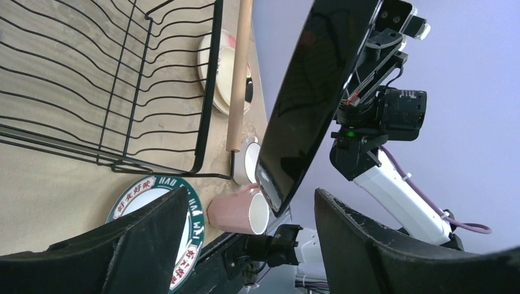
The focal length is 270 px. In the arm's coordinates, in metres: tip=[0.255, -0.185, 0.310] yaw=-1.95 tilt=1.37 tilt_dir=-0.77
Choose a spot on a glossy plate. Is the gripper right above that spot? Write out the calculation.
Glossy plate: at (152, 186)
Where the gripper would land: (13, 207)
Error right in the picture ≈ 0.165 m
Error up in the picture ≈ 0.044 m
Picture right, in the arm's axes = (cos(yaw), sin(yaw)) = (cos(-1.95), sin(-1.95)) = (-0.370, -0.929)
Picture up, in the arm's axes = (-sin(yaw), cos(yaw)) = (0.929, -0.370)
Move = error right * picture right + error up * picture up = 0.165 * (-0.370, -0.929) + 0.044 * (0.929, -0.370) = (-0.020, -0.170) m
Target = tip + move = (0.255, -0.185) + (-0.020, -0.170) = (0.235, -0.355) m
Distance to move = sqrt((-0.020)^2 + (-0.170)^2) = 0.171 m
Lined up (within 0.02 m)? 0.171 >= 0.02, so no
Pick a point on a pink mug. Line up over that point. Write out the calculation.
Pink mug: at (237, 209)
Where the gripper would land: (13, 207)
Error right in the picture ≈ 0.315 m
Error up in the picture ≈ 0.016 m
Picture right, in the arm's axes = (cos(yaw), sin(yaw)) = (cos(-1.95), sin(-1.95)) = (-0.370, -0.929)
Picture up, in the arm's axes = (-sin(yaw), cos(yaw)) = (0.929, -0.370)
Move = error right * picture right + error up * picture up = 0.315 * (-0.370, -0.929) + 0.016 * (0.929, -0.370) = (-0.102, -0.299) m
Target = tip + move = (0.255, -0.185) + (-0.102, -0.299) = (0.153, -0.484) m
Distance to move = sqrt((-0.102)^2 + (-0.299)^2) = 0.316 m
Lined up before moving (within 0.02 m)? 0.316 >= 0.02, so no
